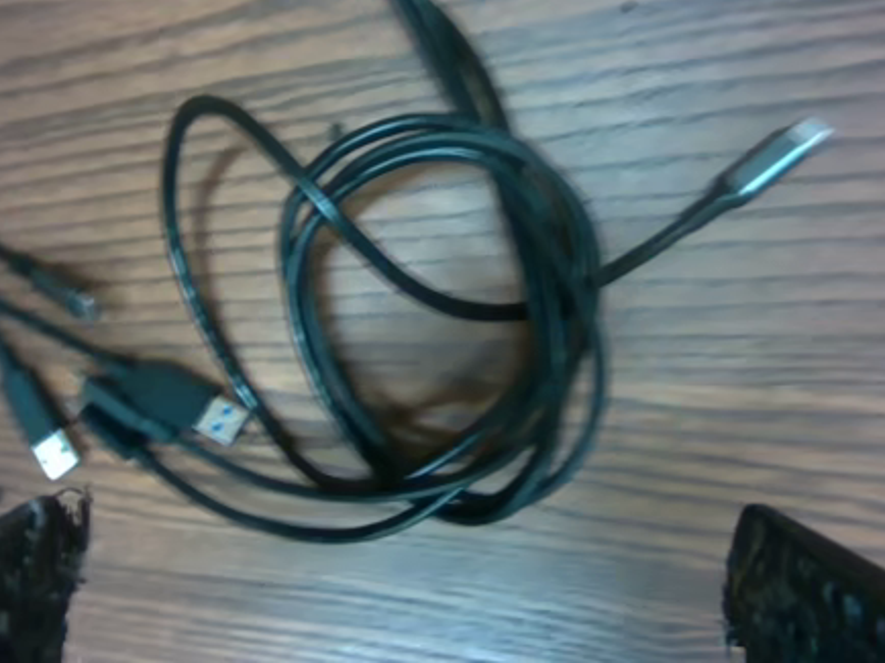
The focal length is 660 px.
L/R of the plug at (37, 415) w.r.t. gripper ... Left.
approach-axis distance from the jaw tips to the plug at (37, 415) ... 11 cm.
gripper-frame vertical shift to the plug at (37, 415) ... 6 cm down.
